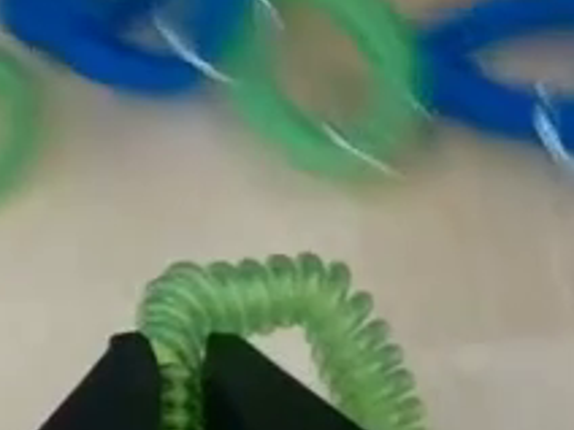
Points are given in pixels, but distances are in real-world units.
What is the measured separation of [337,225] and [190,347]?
0.303 feet

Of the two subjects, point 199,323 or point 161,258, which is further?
point 161,258

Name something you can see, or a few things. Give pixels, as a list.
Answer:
- light green spring keychain (274, 320)

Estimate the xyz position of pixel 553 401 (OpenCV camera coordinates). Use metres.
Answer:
(0.046, 0.034, 0.172)

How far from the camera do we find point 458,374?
17.7 centimetres

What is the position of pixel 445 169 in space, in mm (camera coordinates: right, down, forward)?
(31, -9, 192)

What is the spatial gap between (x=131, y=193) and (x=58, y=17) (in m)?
0.047

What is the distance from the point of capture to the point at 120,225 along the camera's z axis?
0.204 m

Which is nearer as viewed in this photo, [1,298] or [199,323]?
[199,323]

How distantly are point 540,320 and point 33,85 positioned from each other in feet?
0.435

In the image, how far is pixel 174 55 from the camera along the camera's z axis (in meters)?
0.201

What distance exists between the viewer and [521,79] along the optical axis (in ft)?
0.641

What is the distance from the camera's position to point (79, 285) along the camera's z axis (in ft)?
0.658

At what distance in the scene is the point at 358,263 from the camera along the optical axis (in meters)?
0.189

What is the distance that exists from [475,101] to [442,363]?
0.173 feet

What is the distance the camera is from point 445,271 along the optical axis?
18.4 cm

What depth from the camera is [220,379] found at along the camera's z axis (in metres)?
0.092
